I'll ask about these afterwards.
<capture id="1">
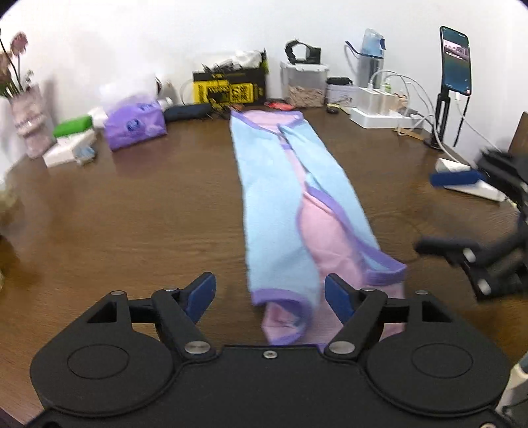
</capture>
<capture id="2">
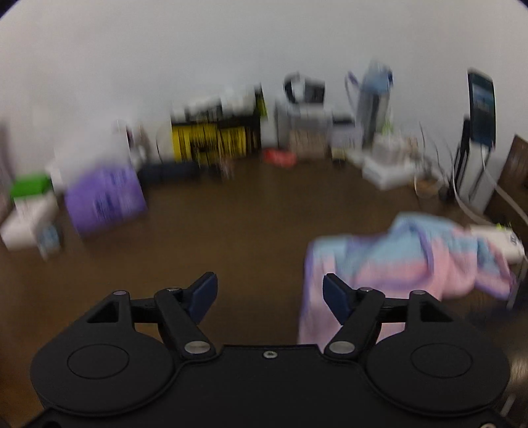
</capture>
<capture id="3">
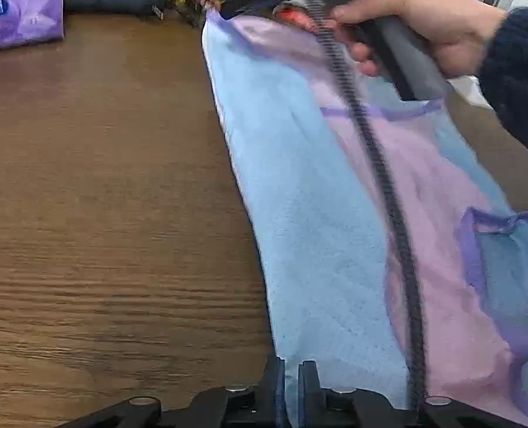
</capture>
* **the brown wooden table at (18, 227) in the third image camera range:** 20 centimeters.
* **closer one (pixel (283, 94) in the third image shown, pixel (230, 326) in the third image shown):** Pixel (230, 326) in the third image shown.
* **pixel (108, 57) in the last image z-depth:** 36 centimeters.
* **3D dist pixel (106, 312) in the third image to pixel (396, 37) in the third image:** 26 centimeters.
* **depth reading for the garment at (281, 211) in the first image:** 27 centimeters.
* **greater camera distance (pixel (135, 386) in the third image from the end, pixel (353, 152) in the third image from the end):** Pixel (353, 152) in the third image from the end.
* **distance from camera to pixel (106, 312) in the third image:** 18 centimeters.
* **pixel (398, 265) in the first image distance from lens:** 21 centimeters.
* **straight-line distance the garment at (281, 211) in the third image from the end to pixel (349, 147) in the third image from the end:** 24 centimeters.
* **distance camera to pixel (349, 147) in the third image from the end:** 43 centimeters.
